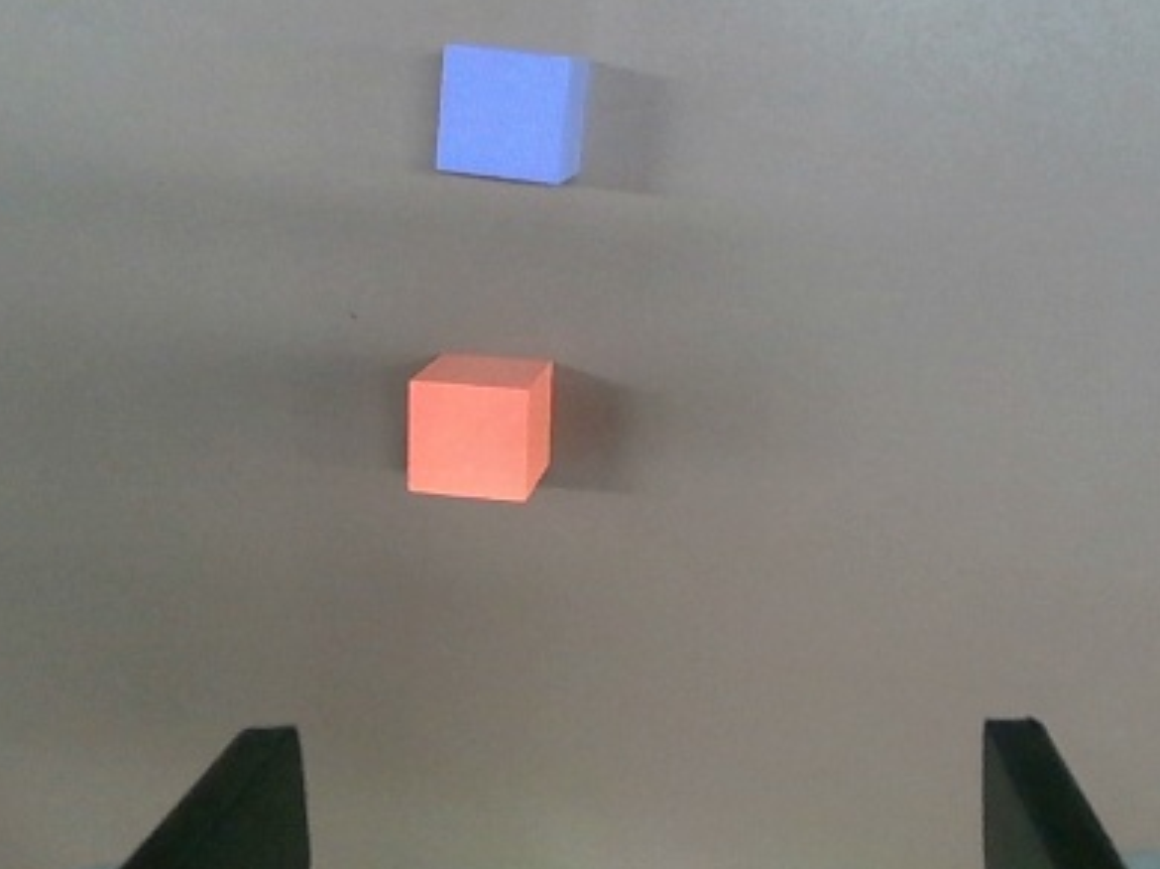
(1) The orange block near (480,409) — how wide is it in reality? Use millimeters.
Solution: About 71 mm across.
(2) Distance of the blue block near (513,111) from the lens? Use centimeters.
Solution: Close to 55.1 cm.
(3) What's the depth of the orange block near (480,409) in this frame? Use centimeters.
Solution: 58.6 cm or so.
